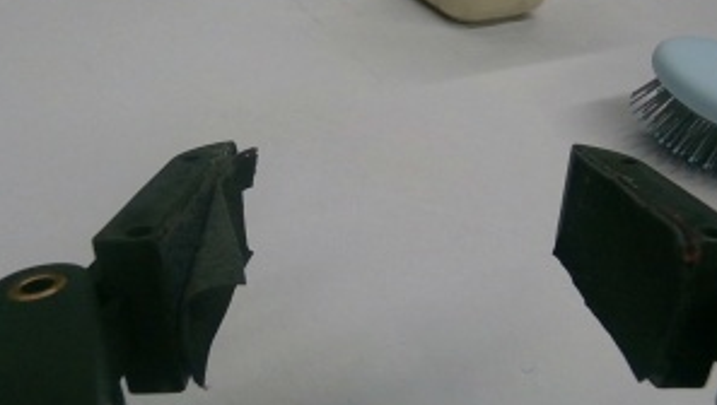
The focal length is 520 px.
- Order point (327,220) and point (573,124) by distance to the camera: which is closest?
- point (327,220)
- Point (435,295) or point (539,68), which one's closer?
- point (435,295)
- Depth to point (689,73), please. Use cm.
- 24 cm
